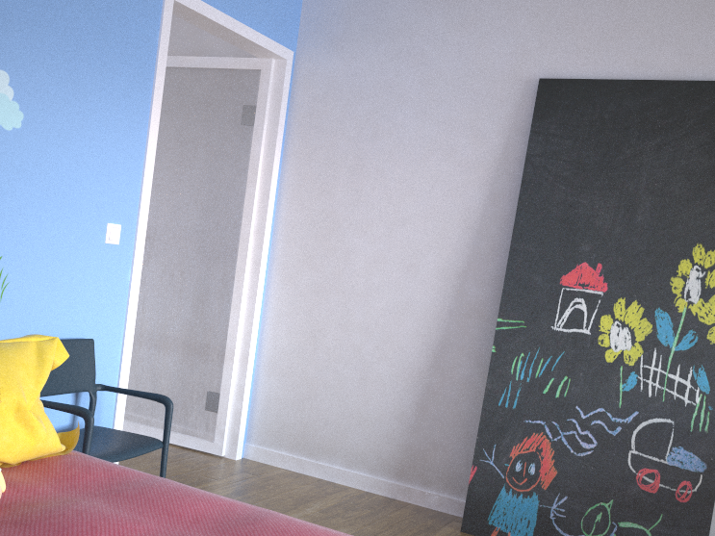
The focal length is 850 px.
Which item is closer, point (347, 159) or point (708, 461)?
point (708, 461)

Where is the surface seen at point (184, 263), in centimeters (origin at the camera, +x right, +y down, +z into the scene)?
(-93, -3, 452)

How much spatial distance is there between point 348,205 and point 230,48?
1141mm

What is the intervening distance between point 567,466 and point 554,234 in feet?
3.22

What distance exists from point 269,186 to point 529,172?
1323 mm

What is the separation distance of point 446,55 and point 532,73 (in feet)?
1.40

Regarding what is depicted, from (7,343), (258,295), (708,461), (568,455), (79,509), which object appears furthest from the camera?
(258,295)

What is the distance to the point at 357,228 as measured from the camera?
13.9 ft

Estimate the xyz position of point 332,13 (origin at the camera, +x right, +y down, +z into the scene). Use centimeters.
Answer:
(-13, -128, 437)

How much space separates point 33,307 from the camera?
3032 millimetres

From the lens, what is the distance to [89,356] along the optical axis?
3232 millimetres

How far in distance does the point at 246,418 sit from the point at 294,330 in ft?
1.78

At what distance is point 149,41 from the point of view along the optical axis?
3.44 m

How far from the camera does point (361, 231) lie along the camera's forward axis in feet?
13.9

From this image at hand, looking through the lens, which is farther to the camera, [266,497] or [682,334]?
[266,497]

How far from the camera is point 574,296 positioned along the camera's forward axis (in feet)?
12.0

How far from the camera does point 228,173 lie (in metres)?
4.45

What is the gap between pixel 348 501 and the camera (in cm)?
390

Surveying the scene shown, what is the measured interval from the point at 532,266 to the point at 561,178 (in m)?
0.40

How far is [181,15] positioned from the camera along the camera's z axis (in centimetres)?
376

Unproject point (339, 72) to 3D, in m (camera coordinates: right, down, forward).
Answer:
(-0.09, -0.98, 4.33)

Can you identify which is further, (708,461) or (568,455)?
(568,455)

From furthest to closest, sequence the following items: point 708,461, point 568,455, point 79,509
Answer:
point 568,455 → point 708,461 → point 79,509
